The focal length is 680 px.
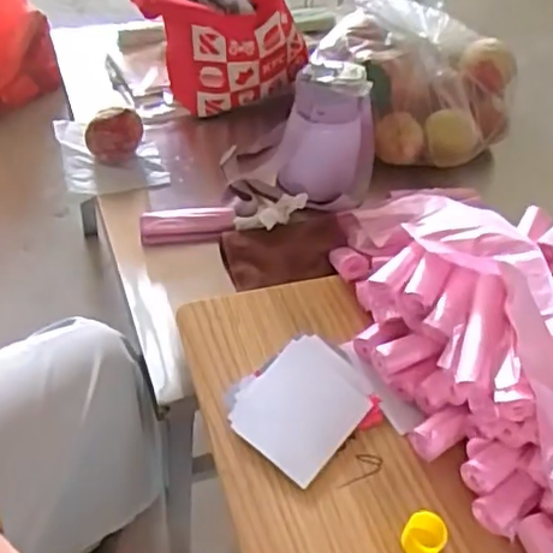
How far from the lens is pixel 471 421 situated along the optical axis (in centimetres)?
61.7

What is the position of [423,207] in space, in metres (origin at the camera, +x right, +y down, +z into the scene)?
(0.180, -0.086, 0.840)

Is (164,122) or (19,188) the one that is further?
(19,188)

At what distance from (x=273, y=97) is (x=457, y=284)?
52.9 centimetres

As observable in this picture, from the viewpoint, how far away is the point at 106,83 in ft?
3.923

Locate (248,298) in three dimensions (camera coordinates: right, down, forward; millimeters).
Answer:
(-31, 23, 742)

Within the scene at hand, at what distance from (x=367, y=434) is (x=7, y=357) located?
13.11 inches

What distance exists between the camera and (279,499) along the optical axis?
23.09 inches

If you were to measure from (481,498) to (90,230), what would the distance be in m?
1.155

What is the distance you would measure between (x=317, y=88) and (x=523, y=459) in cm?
48.9

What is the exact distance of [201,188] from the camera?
3.155ft

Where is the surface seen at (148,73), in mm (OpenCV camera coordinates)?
(-217, -343, 1128)

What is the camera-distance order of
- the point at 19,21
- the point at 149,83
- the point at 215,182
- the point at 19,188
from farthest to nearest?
the point at 19,21
the point at 19,188
the point at 149,83
the point at 215,182

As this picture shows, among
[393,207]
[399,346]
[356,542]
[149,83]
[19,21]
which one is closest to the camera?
[356,542]

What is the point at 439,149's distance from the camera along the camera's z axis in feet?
3.142

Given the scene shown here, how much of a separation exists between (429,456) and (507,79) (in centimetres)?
61.3

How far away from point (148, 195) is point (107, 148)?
0.093 m

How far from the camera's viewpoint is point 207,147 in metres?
1.048

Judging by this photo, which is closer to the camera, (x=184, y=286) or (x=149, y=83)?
(x=184, y=286)

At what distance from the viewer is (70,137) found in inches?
39.73

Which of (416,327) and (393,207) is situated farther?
(393,207)

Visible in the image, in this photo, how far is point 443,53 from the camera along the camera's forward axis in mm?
959

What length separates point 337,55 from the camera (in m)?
0.995
